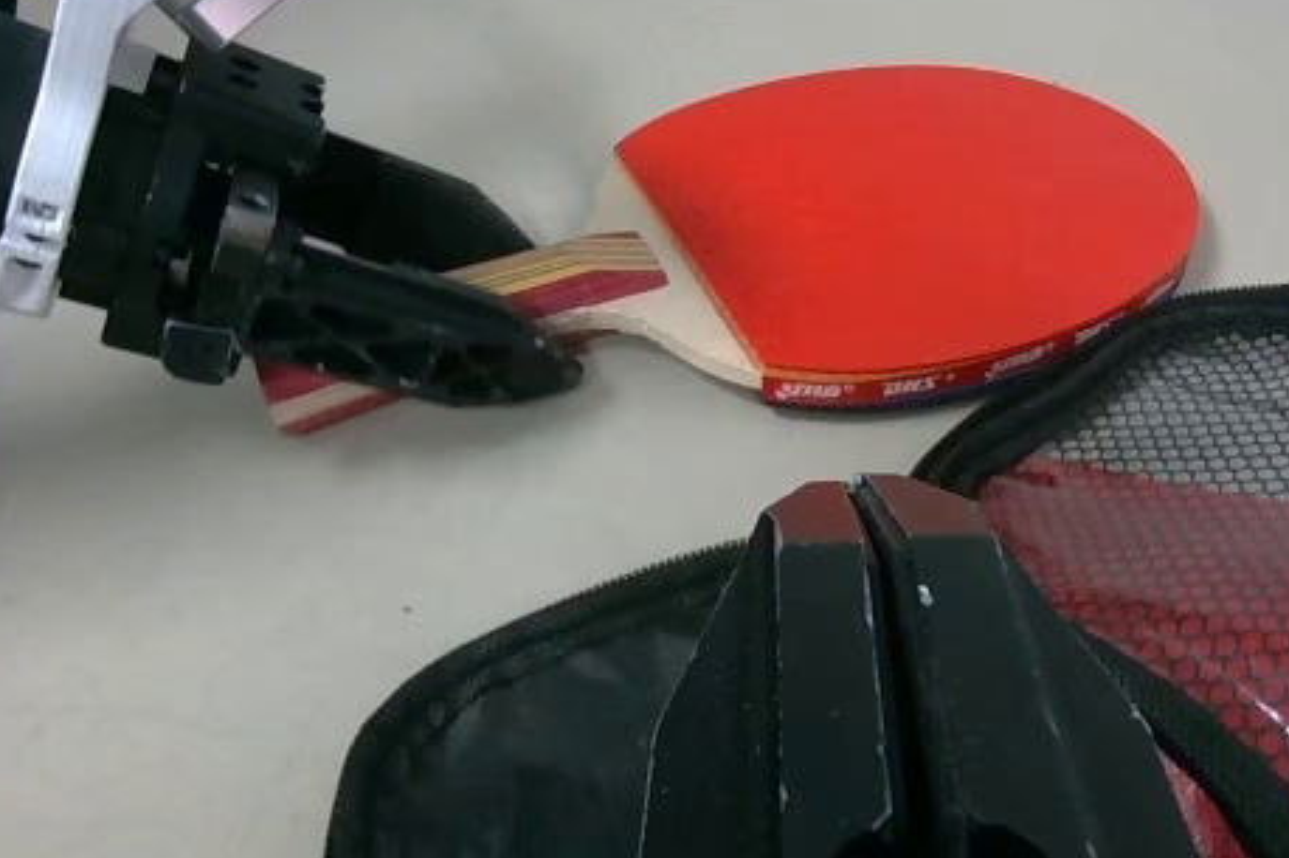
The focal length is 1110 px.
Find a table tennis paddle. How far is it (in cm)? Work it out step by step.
Position in the image: (879, 232)
Endpoints: (459, 271), (1197, 209)
Size in pixels = √((1197 - 459)² + (271 - 209)²) = 741 px
Physical size ≈ 18.1 cm
Depth = focal length × physical size / size in pixels = 1110 × 18.1 / 741 = 27.1 cm
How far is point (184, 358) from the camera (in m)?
0.22
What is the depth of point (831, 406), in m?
0.25
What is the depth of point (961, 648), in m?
0.07
